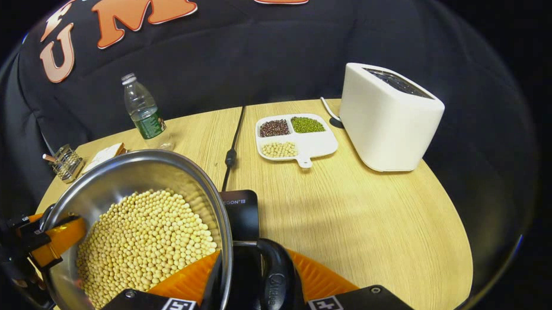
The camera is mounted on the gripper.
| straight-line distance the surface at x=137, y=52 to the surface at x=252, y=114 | 465 mm |
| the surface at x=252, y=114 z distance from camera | 524 mm |
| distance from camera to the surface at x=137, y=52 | 397 mm |
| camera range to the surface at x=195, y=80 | 530 mm |
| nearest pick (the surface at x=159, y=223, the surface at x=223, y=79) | The surface at x=159, y=223 |
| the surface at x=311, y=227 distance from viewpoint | 248 mm |
